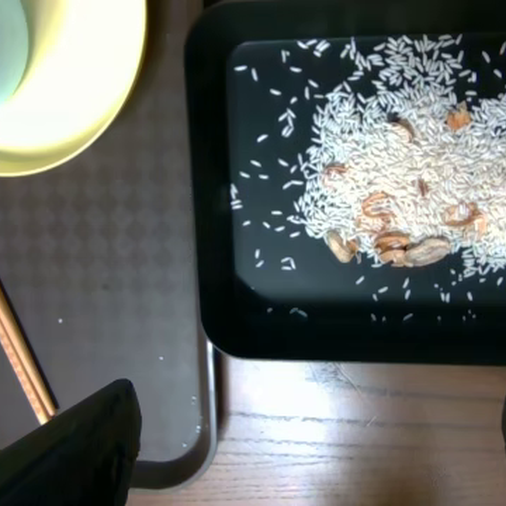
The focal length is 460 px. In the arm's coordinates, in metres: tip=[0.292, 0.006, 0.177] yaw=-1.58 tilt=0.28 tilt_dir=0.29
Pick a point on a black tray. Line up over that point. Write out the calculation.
Black tray: at (205, 211)
Going straight down, the gripper lands at: (340, 260)
Offset right in the picture: about -0.075 m
Offset up in the picture: about 0.030 m
Picture right, in the arm's axes = (cos(yaw), sin(yaw)) = (cos(-1.58), sin(-1.58)) = (-0.009, -1.000)
Picture up, in the arm's axes = (-sin(yaw), cos(yaw)) = (1.000, -0.009)
Move = offset right * picture right + offset up * picture up = -0.075 * (-0.009, -1.000) + 0.030 * (1.000, -0.009) = (0.031, 0.075) m
Target = tip + move = (0.292, 0.006) + (0.031, 0.075) = (0.323, 0.081) m
Length of the move = sqrt(0.031^2 + 0.075^2) = 0.081 m
Lined up already (within 0.02 m)? 0.081 >= 0.02, so no
